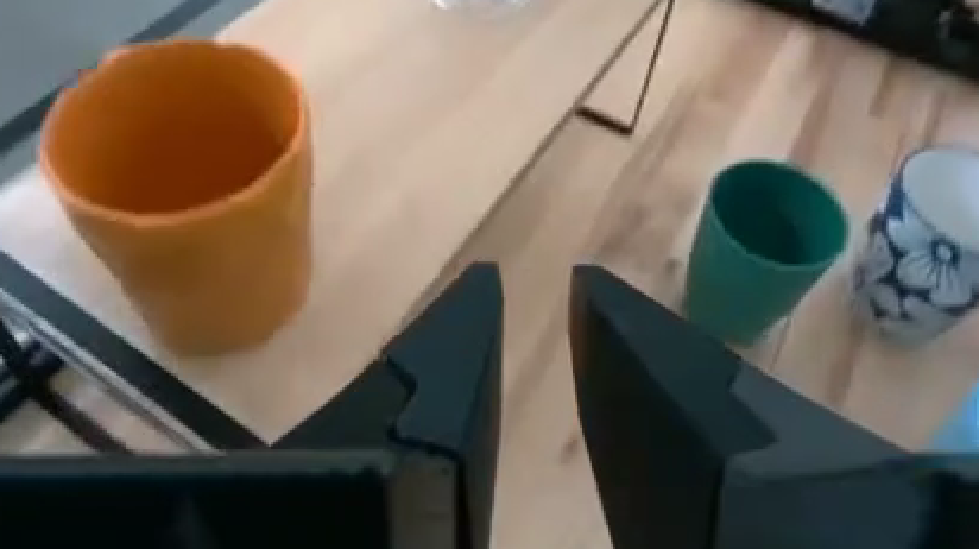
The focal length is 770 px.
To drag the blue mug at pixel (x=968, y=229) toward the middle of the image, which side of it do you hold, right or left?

Left

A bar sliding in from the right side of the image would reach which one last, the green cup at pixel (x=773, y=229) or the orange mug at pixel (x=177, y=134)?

The orange mug

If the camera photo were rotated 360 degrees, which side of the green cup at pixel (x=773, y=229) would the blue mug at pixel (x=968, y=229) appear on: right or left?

Right

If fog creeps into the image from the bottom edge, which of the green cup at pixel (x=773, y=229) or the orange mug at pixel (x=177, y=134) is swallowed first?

The green cup

